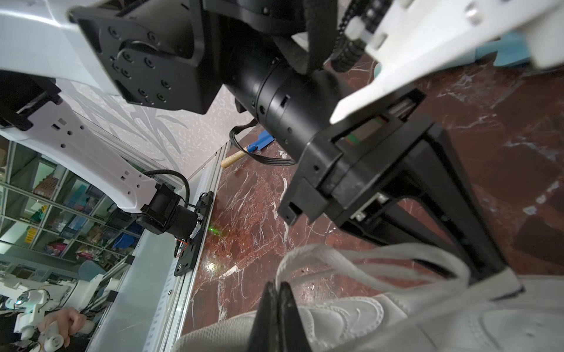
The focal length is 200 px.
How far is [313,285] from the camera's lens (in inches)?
8.45

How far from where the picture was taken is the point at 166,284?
45.9cm

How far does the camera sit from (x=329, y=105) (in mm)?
110

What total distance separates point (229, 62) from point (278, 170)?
25.2 centimetres

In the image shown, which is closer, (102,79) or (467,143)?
(102,79)

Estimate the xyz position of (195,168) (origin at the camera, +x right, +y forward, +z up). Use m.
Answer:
(-0.318, 0.798, 0.033)

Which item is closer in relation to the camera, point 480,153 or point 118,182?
point 480,153

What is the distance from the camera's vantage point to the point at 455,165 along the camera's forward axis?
9.4 centimetres

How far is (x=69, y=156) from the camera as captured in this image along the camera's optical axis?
10.74 inches

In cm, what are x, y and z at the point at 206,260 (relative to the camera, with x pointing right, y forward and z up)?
(-13.8, 39.8, -15.7)

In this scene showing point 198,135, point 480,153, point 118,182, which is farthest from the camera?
point 198,135

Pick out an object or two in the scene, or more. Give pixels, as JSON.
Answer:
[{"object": "sneaker", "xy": [351, 317]}]

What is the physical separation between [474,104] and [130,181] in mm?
483

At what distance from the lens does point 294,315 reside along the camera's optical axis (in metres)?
0.071

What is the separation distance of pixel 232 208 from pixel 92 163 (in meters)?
0.240

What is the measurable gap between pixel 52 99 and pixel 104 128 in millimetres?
526

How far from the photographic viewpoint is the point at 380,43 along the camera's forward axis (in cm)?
8.2

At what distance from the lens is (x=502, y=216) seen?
143mm
